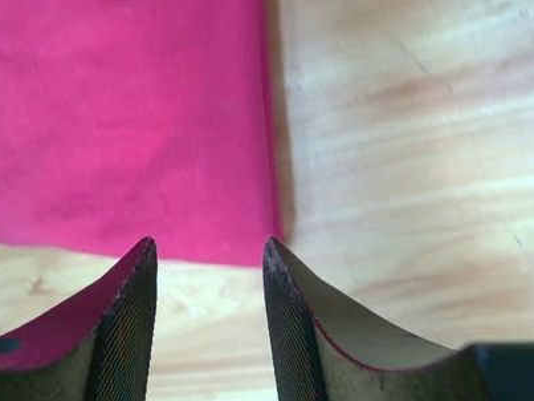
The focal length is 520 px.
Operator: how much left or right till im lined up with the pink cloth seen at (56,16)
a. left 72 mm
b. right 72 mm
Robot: a
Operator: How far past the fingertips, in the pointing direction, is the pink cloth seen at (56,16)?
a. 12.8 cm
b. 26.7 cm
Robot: a
